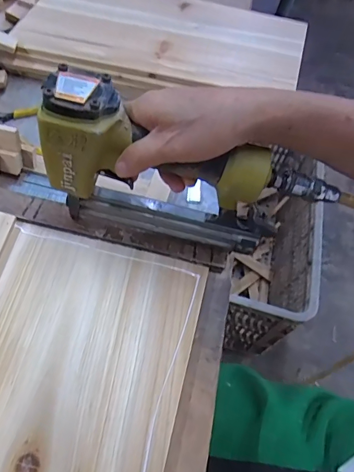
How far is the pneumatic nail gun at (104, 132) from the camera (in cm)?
35.0
